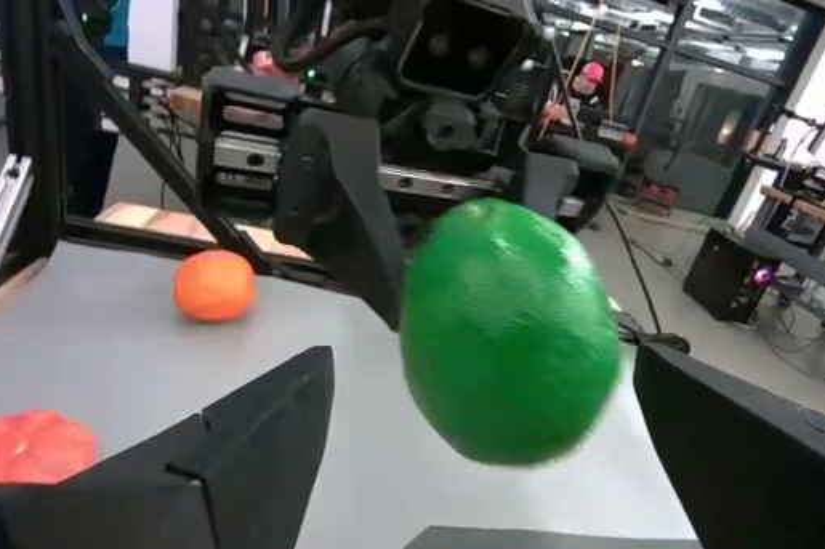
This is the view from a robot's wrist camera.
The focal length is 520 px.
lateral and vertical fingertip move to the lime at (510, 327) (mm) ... right: 3, up: 7
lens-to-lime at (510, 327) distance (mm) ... 113
